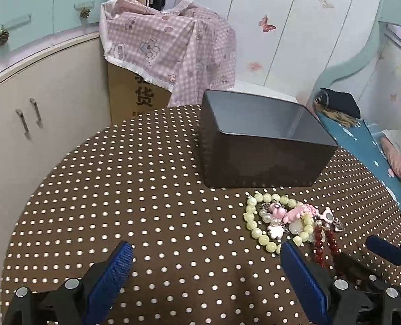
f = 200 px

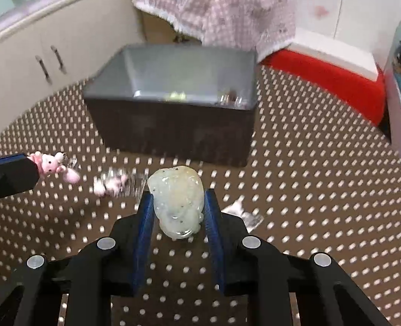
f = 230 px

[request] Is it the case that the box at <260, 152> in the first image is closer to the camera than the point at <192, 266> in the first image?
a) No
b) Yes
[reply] a
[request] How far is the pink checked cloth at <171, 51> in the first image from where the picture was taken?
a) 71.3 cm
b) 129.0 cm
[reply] a
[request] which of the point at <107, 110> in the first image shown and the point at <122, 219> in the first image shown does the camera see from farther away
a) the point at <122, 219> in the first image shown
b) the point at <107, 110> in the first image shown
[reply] b
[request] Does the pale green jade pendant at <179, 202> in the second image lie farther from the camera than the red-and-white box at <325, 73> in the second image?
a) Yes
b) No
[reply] b
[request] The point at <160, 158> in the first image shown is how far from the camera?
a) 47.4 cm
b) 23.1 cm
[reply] b
